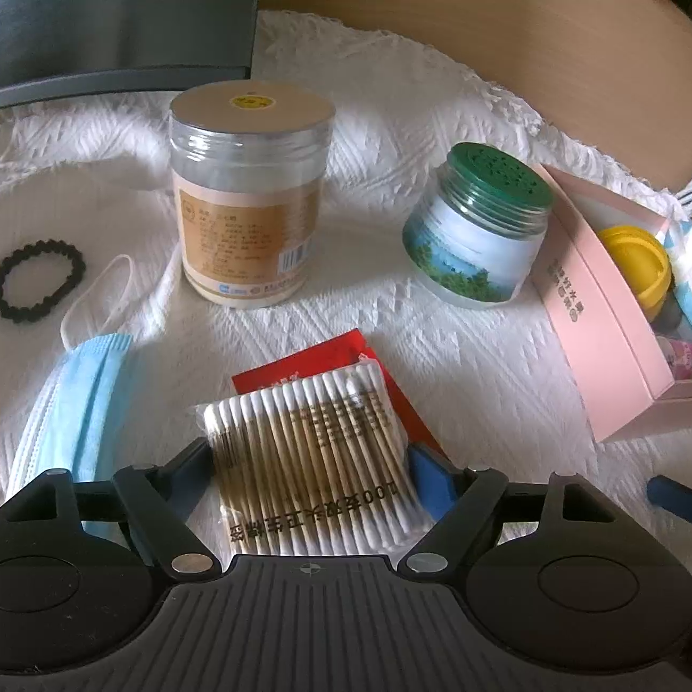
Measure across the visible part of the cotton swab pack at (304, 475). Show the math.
Real size ~ 6.1 cm
Opposite edges: (220, 498), (407, 448)
Size in the image = sqrt((407 - 220)**2 + (498 - 448)**2) = 194 px
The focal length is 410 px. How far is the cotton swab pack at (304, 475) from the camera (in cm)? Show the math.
Distance from the camera = focal length * real size / size in the image = 410 * 6.1 / 194 = 12.9 cm
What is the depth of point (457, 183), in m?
0.186
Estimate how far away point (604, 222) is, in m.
0.271
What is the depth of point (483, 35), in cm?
24.5
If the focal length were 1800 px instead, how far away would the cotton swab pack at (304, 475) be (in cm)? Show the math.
Distance from the camera = focal length * real size / size in the image = 1800 * 6.1 / 194 = 56.6 cm
